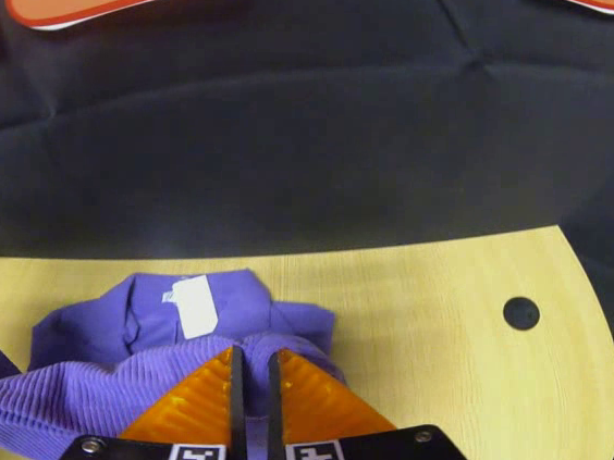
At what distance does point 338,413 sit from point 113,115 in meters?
0.249

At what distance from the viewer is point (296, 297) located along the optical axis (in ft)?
1.387

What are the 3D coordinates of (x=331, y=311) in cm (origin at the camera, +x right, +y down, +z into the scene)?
(3.0, 10.5, 38.7)

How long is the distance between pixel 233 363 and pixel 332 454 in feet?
0.228

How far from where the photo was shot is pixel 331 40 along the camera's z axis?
180 mm

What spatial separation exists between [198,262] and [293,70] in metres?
0.349

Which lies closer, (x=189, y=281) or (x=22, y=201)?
(x=22, y=201)

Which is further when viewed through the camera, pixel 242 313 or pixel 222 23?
pixel 242 313

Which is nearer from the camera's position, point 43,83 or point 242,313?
point 43,83

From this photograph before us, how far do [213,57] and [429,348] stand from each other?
379mm

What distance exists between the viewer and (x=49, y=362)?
32.7 centimetres

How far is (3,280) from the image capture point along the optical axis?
0.440 metres

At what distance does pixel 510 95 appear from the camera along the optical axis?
22.2 cm

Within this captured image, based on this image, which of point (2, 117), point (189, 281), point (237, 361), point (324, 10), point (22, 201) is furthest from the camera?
point (189, 281)

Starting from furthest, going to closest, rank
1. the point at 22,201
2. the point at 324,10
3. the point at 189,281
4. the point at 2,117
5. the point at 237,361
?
the point at 189,281 → the point at 22,201 → the point at 2,117 → the point at 324,10 → the point at 237,361

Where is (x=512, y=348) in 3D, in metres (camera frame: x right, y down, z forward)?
(0.254, 0.162, 0.342)

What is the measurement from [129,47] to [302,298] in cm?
35.5

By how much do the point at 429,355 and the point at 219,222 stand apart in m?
0.293

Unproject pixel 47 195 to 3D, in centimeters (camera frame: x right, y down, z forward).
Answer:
(-27.4, -3.9, 29.4)

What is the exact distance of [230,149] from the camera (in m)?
0.264

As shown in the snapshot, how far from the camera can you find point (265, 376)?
0.424ft

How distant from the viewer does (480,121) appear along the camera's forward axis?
0.819 ft

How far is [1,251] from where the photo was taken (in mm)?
435
